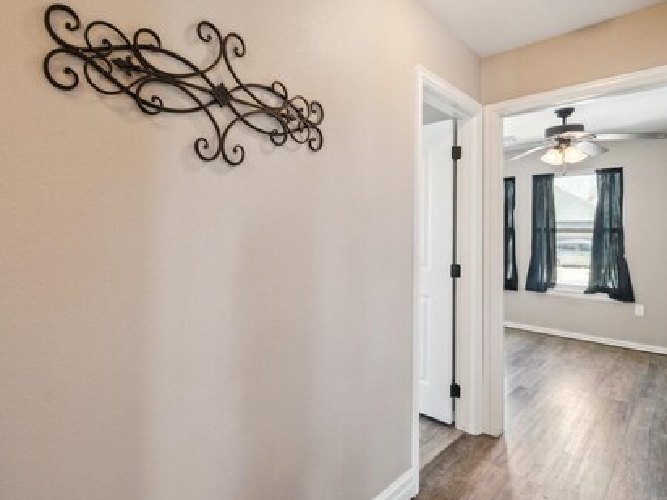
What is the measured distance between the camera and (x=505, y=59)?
2613 mm

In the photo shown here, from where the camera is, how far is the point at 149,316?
88 cm

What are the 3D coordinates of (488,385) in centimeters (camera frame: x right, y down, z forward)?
(98, 90, 271)

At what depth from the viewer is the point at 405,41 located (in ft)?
6.20

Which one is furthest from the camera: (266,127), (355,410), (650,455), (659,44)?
(650,455)

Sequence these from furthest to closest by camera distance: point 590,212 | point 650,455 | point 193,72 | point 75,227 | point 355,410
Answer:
point 590,212
point 650,455
point 355,410
point 193,72
point 75,227

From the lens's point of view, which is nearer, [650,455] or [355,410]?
[355,410]

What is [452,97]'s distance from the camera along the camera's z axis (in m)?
2.31

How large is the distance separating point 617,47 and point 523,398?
8.58ft

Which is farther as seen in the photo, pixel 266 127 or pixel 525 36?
pixel 525 36

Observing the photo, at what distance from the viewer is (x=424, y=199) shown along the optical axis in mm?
2833

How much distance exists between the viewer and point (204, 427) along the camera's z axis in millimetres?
1032

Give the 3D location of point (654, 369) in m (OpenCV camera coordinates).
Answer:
(3.16, 1.20, 4.44)

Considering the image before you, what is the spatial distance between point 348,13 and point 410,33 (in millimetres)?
528

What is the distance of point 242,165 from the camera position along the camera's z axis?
1104mm

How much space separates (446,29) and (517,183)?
3.97m

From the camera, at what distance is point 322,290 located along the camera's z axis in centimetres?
143

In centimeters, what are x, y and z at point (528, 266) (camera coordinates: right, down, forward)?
(263, 20, 577)

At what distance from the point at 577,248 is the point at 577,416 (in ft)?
9.92

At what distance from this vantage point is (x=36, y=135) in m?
0.67

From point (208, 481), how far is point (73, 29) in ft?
4.09

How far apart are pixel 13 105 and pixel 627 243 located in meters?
6.11

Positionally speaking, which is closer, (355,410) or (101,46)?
(101,46)
